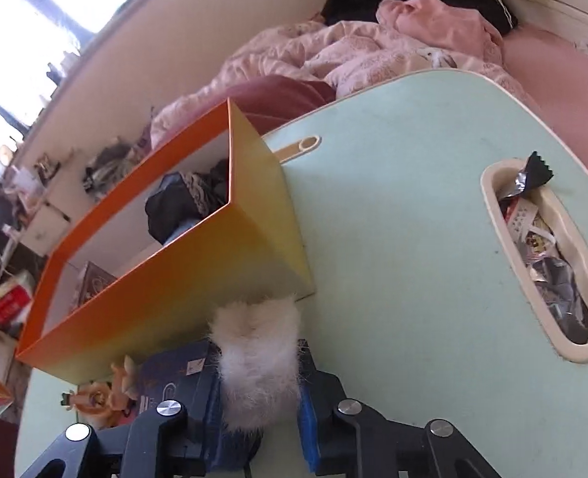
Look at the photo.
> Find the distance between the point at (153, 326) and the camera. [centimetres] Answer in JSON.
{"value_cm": 14.1}
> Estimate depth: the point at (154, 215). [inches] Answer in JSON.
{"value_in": 7.7}
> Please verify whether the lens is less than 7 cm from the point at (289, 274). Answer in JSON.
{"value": false}
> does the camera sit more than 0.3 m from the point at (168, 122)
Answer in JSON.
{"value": true}
